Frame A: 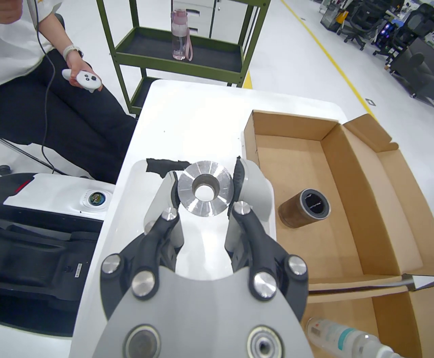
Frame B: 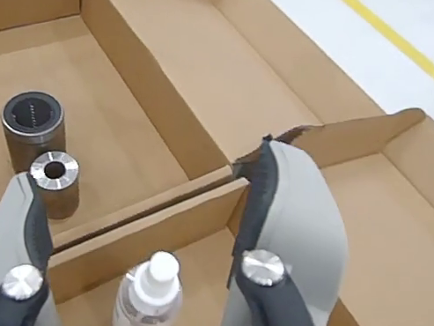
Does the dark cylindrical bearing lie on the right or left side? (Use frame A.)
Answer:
right
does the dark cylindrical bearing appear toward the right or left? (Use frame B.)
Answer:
left
